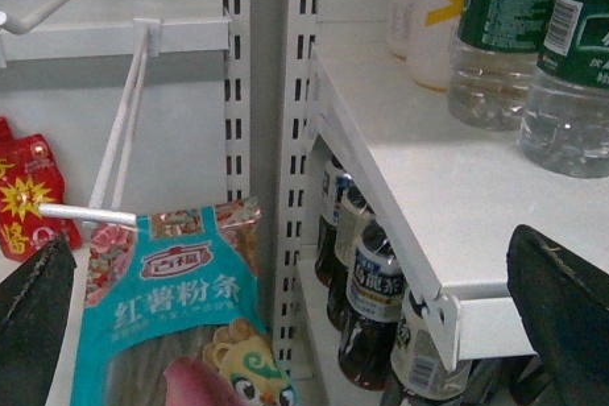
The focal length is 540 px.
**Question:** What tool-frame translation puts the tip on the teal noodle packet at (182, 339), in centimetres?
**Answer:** Left 5.9 cm; down 31.2 cm; forward 23.5 cm

